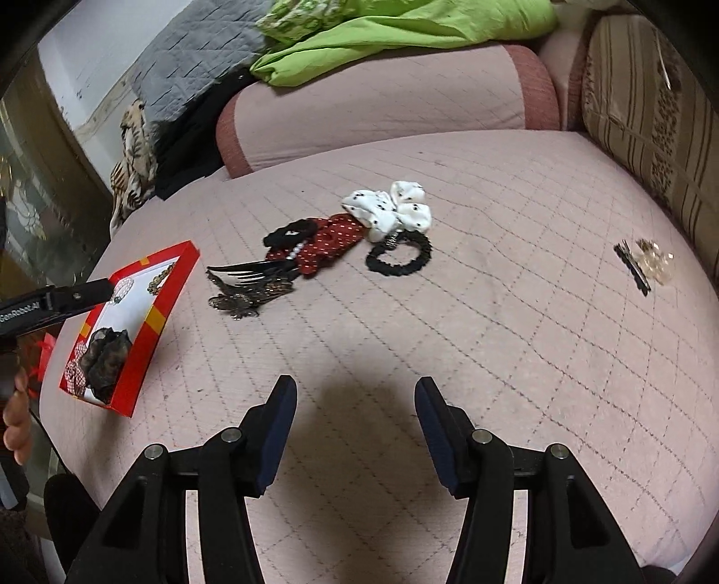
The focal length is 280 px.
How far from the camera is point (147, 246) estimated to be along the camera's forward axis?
1.570 feet

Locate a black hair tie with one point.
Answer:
(398, 258)

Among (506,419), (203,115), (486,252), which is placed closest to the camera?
(506,419)

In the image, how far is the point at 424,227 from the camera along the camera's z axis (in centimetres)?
24.6

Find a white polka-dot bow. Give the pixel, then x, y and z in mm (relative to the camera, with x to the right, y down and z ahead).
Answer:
(391,209), at (36, -97, 253)

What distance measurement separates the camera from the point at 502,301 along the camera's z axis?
0.191 meters

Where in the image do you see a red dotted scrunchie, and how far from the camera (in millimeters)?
[333, 243], 246 millimeters

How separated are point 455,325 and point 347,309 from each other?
0.293ft

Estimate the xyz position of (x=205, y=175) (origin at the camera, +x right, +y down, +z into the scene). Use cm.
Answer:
(-40.9, -36.7, 61.0)

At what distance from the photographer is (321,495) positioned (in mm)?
143

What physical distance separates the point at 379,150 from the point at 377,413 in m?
0.420

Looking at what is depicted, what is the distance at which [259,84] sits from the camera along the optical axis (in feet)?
1.504

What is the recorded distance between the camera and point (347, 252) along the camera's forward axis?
0.896 feet

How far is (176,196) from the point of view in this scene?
58.3cm

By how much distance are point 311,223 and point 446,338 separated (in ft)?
0.576

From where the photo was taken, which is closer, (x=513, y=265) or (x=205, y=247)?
(x=513, y=265)

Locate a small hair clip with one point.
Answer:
(643, 265)

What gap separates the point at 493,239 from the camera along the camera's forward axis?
230mm

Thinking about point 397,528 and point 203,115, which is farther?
point 203,115

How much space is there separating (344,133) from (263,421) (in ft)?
1.825

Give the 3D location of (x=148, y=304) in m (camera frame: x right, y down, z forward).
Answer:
(-0.301, -0.007, 0.319)
